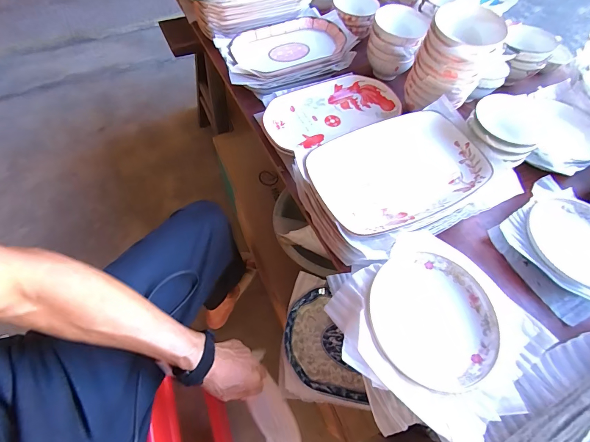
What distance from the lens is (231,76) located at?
2.273 feet

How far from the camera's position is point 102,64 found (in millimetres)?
1555

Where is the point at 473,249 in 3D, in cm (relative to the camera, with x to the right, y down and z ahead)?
(33.1, 5.3, 60.8)

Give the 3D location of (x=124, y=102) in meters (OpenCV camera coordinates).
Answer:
(-0.823, -0.570, 1.509)

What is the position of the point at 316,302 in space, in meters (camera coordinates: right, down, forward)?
(0.041, 0.161, 0.643)

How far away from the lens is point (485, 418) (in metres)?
0.38

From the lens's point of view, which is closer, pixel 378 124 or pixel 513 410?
pixel 513 410

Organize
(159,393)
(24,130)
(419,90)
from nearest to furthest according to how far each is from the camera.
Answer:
(159,393) → (419,90) → (24,130)

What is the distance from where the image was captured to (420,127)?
60.2cm

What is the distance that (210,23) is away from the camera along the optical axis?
792 mm

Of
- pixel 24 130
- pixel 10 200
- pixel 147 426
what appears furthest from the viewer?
pixel 24 130

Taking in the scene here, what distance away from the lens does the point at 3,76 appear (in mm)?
1484

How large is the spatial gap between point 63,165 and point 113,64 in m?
0.64

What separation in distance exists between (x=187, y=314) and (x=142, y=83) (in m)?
1.46

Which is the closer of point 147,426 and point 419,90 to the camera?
point 147,426

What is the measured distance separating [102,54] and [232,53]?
4.199 feet

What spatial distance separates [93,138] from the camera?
1366mm

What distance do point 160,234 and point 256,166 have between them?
439mm

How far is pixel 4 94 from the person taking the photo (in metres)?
1.45

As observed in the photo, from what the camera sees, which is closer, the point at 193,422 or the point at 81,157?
the point at 193,422

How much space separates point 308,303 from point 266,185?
411mm

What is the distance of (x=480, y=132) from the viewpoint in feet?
1.91

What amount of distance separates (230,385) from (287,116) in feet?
1.76
